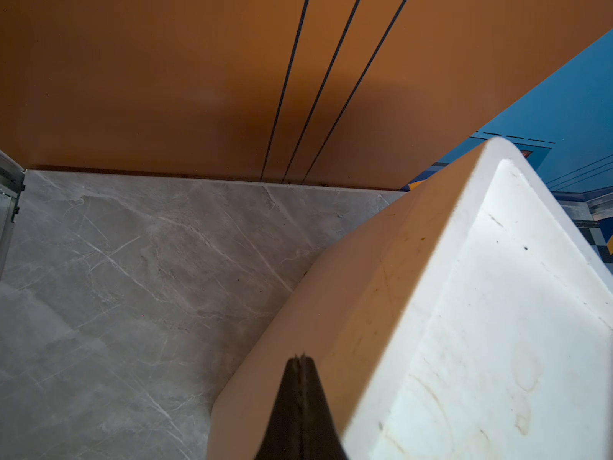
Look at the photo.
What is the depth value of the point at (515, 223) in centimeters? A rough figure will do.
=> 19
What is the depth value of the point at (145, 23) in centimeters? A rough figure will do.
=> 19
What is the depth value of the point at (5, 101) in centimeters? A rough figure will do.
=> 24
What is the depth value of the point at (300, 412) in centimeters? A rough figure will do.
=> 7
